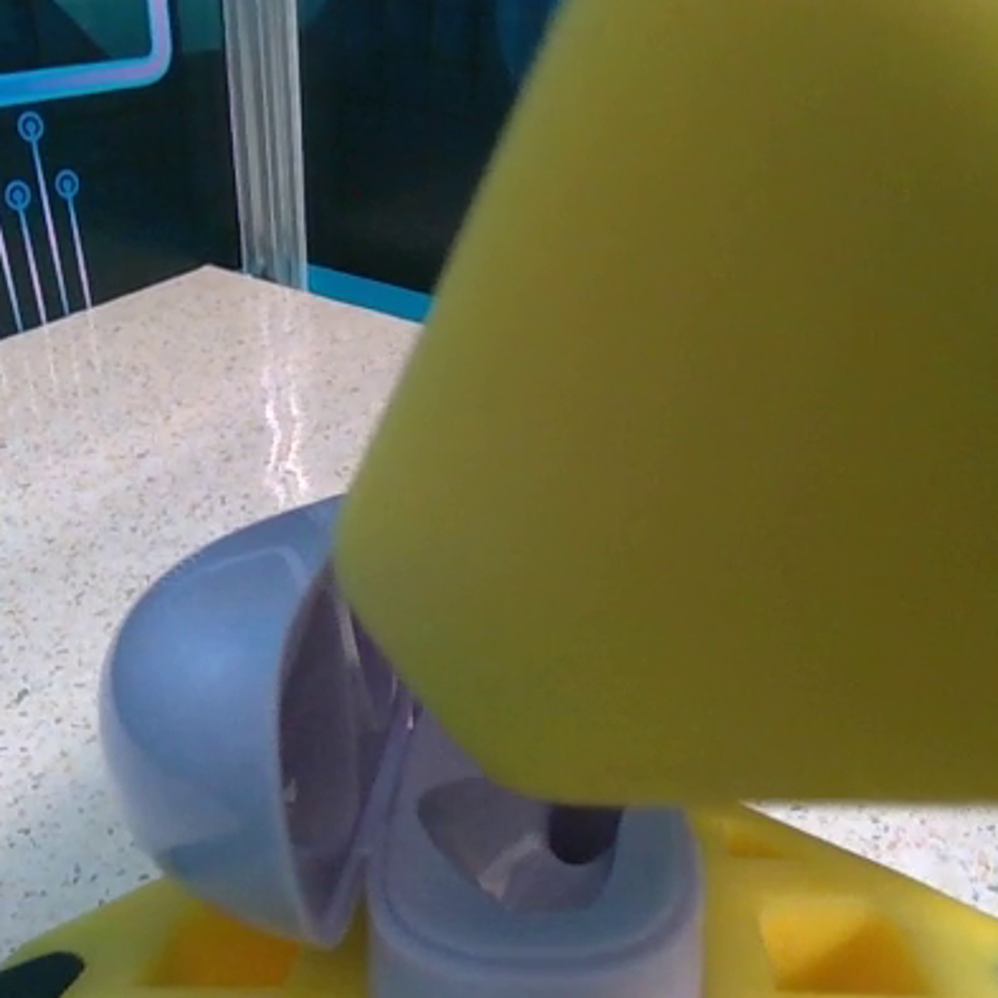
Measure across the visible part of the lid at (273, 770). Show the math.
True span ≈ 2.5 cm
Edges: (193, 558), (336, 938)
Apparent span = √((336 - 193)² + (938 - 558)²) = 406 px
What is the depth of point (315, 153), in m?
0.767
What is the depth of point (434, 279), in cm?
76.5
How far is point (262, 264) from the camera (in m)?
0.803
